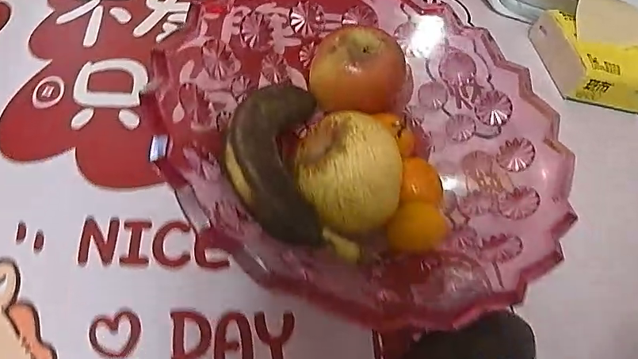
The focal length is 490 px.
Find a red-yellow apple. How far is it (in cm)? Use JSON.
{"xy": [360, 66], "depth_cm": 30.3}
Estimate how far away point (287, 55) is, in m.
0.339
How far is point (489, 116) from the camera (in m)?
0.341
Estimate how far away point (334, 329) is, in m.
0.282
